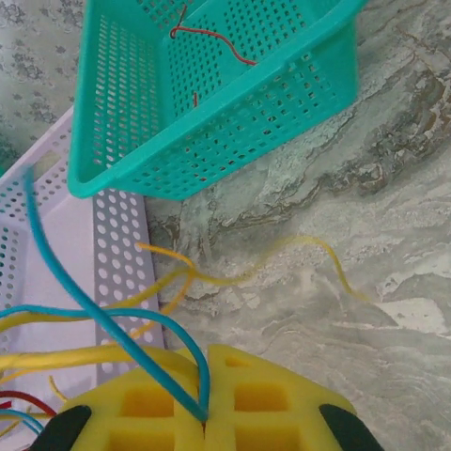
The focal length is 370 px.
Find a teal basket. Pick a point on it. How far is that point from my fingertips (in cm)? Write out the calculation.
Where the fingertips would meet: at (204, 364), depth ≈ 9.3 cm
Teal basket: at (279, 32), depth ≈ 36.9 cm
Ahead = object depth − fingertip depth = 36.9 − 9.3 = 27.6 cm
Right of the fingertips ≈ 7.9 cm
Down from the fingertips ≈ -23.2 cm
Total distance = √(ahead² + right² + down²) = √(27.6² + 7.9² + (-23.2)²) = 36.9 cm
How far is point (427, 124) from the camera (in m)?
0.25
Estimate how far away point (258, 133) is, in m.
0.29
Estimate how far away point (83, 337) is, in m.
0.39
